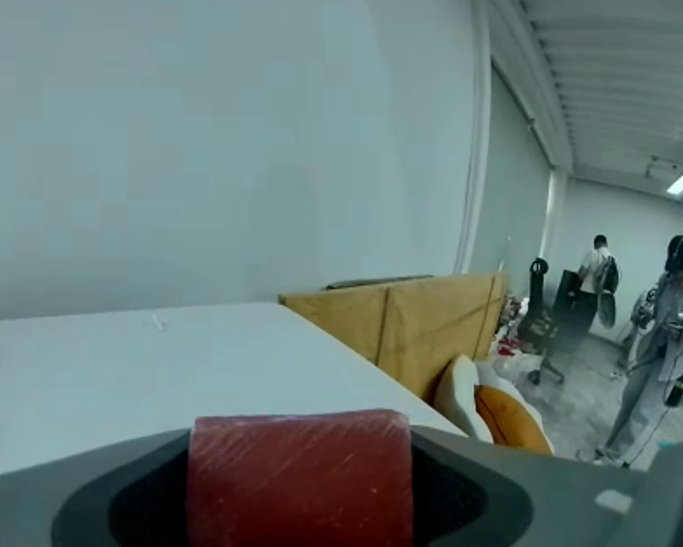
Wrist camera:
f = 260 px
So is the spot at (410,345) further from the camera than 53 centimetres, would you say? yes
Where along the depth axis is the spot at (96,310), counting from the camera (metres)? 0.36 metres, roughly.
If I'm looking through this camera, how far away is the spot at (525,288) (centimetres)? Maybe 355 centimetres.
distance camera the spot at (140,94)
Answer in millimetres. It's roughly 348 millimetres from the lens.
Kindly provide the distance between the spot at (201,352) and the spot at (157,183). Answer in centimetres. 36 centimetres or so.
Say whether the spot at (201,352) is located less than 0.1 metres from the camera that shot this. no
